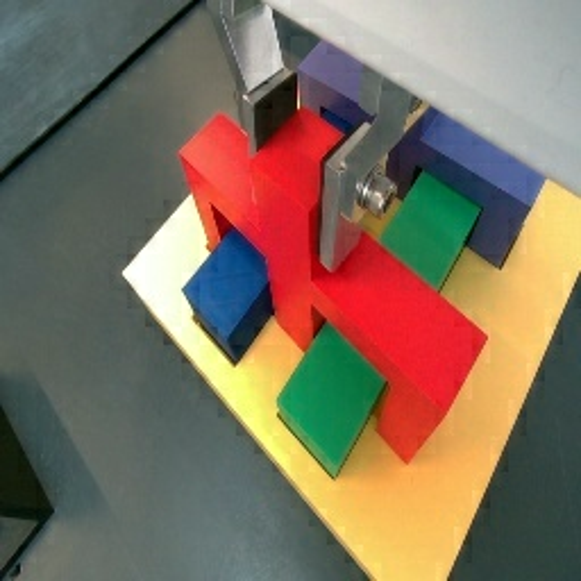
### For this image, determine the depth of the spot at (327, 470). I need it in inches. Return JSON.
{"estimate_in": 6.9}

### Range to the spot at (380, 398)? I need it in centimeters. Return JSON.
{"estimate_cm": 18.4}

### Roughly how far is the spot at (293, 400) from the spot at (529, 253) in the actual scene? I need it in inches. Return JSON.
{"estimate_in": 6.4}

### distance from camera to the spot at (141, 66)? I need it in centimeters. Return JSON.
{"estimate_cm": 41.4}

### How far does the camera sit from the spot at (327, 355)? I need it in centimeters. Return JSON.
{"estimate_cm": 17.6}

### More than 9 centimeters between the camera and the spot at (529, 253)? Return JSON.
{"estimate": true}

